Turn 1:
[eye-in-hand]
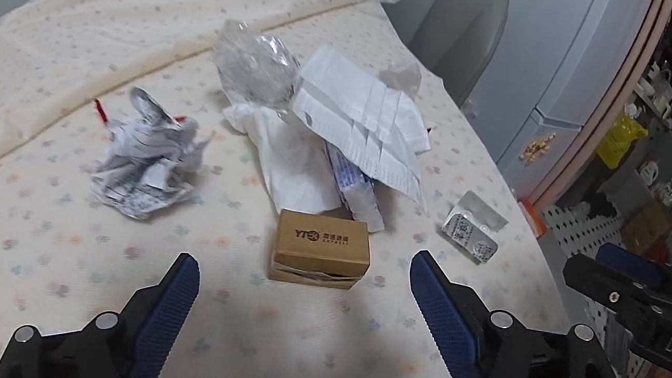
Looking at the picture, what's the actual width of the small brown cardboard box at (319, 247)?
Approx. 4.8 cm.
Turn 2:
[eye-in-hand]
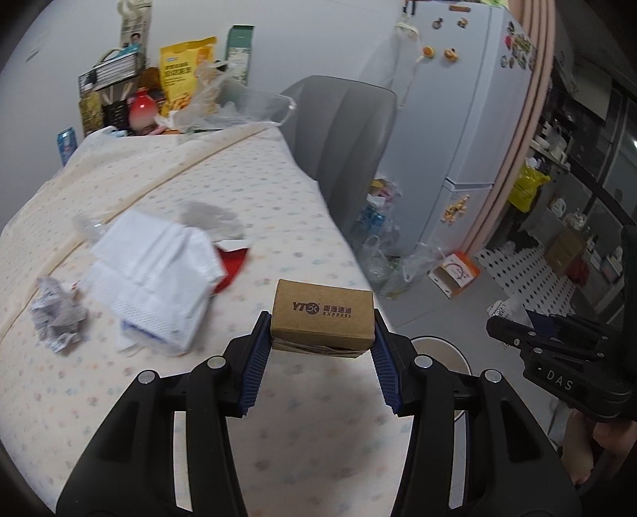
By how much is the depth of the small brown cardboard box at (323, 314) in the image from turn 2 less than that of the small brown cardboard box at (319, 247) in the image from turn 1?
4.4 cm.
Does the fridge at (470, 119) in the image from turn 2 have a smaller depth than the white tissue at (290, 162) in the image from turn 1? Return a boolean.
False
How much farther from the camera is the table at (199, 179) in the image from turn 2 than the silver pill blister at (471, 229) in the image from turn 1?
15.3 cm.
